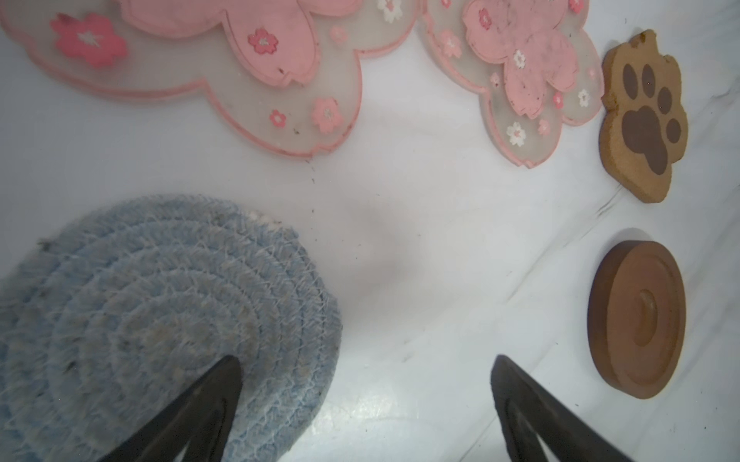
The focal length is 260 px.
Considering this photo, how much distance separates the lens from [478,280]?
148 millimetres

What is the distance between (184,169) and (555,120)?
212mm

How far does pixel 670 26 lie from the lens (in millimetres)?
233

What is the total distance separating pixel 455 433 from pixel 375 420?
2.01 inches

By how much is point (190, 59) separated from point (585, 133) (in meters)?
0.241

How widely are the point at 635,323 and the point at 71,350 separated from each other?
0.315m

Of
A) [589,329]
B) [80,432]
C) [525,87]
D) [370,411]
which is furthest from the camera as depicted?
[589,329]

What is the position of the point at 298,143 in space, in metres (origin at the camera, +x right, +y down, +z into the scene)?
(-0.029, -0.033, 0.112)

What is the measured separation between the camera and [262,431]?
105mm

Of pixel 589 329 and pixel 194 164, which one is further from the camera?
pixel 589 329

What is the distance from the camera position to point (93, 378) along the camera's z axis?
0.085 m

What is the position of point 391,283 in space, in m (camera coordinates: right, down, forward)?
(0.012, 0.027, 0.128)

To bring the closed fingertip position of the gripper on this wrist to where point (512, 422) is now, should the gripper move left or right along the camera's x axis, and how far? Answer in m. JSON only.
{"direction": "right", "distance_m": 0.048}

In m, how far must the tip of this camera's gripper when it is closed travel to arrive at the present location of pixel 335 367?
0.028

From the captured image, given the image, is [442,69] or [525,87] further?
[525,87]

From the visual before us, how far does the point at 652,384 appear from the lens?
195 mm

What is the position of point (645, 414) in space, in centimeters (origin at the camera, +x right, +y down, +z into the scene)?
(22.6, 14.4, 21.1)

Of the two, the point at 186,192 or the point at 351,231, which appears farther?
the point at 351,231

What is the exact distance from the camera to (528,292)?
163 millimetres

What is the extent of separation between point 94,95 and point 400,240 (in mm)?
127

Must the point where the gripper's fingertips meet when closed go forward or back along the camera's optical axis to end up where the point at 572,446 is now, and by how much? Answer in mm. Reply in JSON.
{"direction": "back", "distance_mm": 33}

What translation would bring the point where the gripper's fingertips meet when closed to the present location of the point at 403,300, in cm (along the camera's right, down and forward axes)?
(1.9, -1.5, 3.7)

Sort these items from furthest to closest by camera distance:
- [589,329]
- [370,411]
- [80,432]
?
1. [589,329]
2. [370,411]
3. [80,432]

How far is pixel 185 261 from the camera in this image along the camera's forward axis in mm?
94

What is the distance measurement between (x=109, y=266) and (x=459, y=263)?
5.84 inches

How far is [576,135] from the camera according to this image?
0.183 m

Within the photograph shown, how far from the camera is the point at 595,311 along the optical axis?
0.181 m
